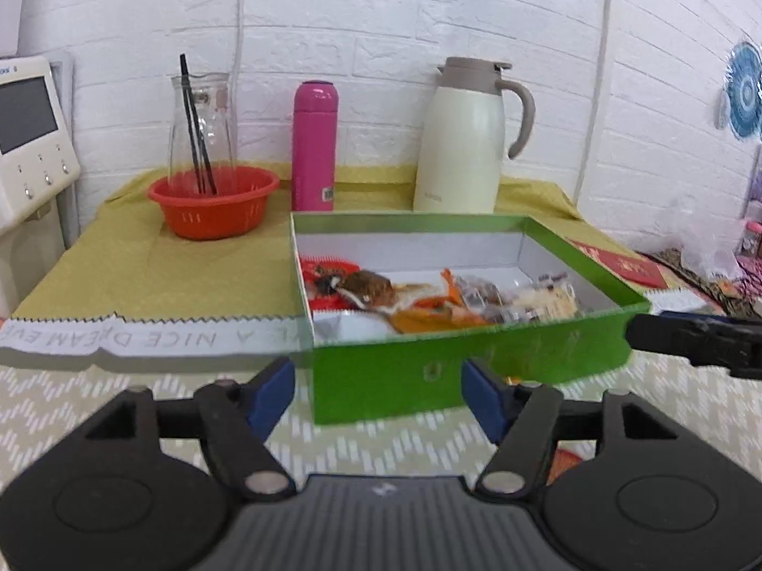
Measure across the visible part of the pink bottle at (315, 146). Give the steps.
True span ≈ 6.2 cm
Endpoints: (291, 145), (336, 147)
Span in pixels = √((336 − 291)² + (147 − 145)²) = 45 px
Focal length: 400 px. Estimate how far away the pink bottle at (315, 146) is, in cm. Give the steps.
Distance from the camera = focal length × true span / span in pixels = 400 × 6.2 / 45 = 55.1 cm
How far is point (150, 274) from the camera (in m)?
0.38
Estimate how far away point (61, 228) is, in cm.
53.0
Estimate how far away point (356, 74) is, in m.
0.57
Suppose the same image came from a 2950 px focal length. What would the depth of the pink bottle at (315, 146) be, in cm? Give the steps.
Distance from the camera = focal length × true span / span in pixels = 2950 × 6.2 / 45 = 406.4 cm
